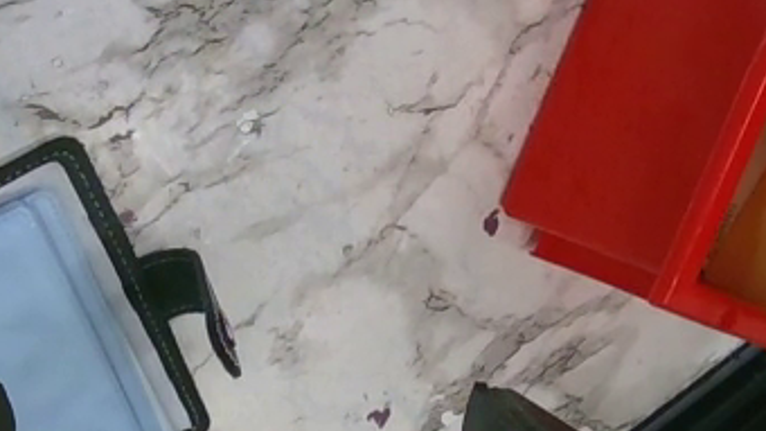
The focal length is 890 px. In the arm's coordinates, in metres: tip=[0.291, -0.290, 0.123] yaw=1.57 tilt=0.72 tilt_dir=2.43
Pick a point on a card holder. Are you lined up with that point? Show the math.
Card holder: pixel (14, 283)
Spot straight below the gripper: (62, 258)
Gap right in the picture: about -0.013 m
Gap up in the picture: about -0.004 m
Picture right, in the arm's axes = (cos(yaw), sin(yaw)) = (cos(1.57), sin(1.57)) = (0.001, 1.000)
Picture up, in the arm's axes = (-sin(yaw), cos(yaw)) = (-1.000, 0.001)
Move = gap right * picture right + gap up * picture up = -0.013 * (0.001, 1.000) + (-0.004) * (-1.000, 0.001) = (0.004, -0.013) m
Target = tip + move = (0.291, -0.290) + (0.004, -0.013) = (0.295, -0.303) m
Length of the move = sqrt(0.004^2 + (-0.013)^2) = 0.014 m
Lined up (within 0.02 m)? 0.014 < 0.02, so yes
